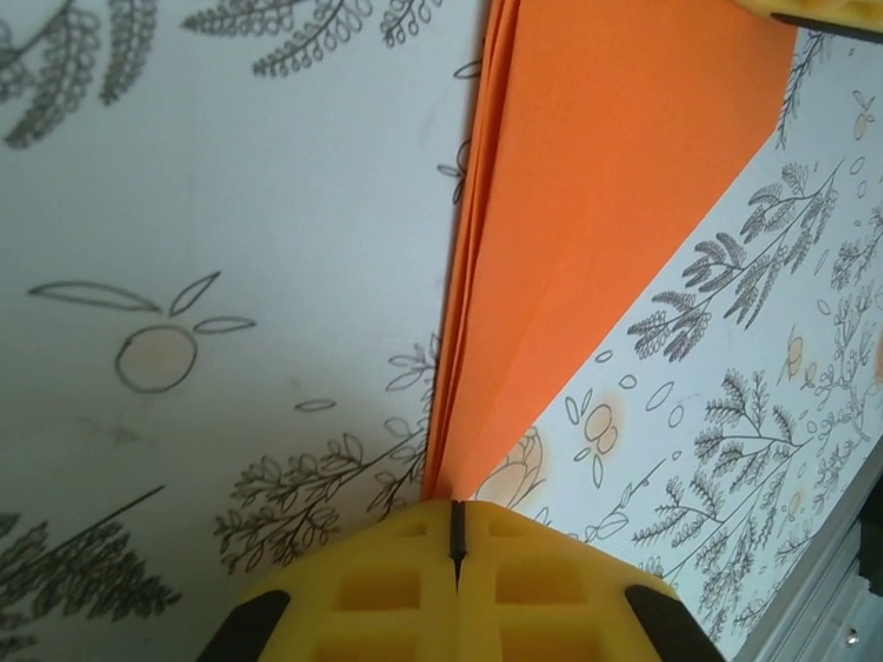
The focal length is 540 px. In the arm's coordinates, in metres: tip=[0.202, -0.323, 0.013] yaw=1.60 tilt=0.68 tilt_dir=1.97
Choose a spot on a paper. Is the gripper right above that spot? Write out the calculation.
Paper: at (607, 206)
Spot straight below the gripper: (448, 522)
Error right in the image ~ 0.037 m
Error up in the image ~ 0.054 m
Image right, in the arm's axes = (cos(yaw), sin(yaw)) = (cos(1.60), sin(1.60)) = (-0.029, 1.000)
Image up, in the arm's axes = (-sin(yaw), cos(yaw)) = (-1.000, -0.029)
Move = error right * image right + error up * image up = 0.037 * (-0.029, 1.000) + 0.054 * (-1.000, -0.029) = (-0.055, 0.035) m
Goal = tip + move = (0.202, -0.323) + (-0.055, 0.035) = (0.147, -0.288) m
Length of the move = sqrt((-0.055)**2 + 0.035**2) = 0.065 m
Lined up (within 0.02 m)? 0.065 >= 0.02, so no
